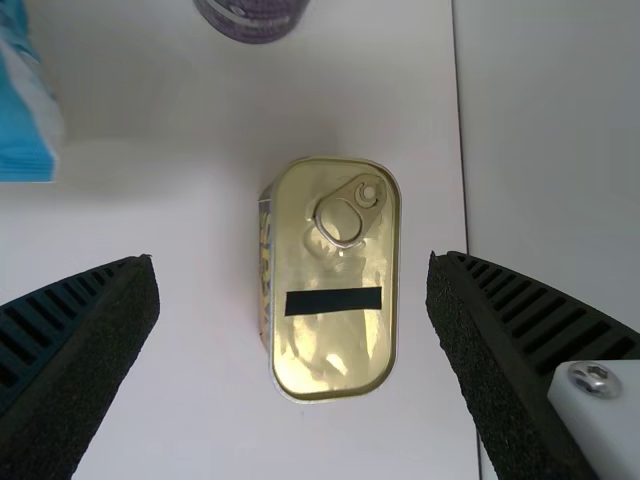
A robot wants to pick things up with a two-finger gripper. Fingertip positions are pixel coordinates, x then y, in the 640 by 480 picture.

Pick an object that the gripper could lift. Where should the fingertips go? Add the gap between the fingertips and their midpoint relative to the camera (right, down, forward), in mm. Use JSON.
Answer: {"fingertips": [[216, 295], [405, 277]], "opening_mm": 88, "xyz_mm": [-1, 21, 178]}

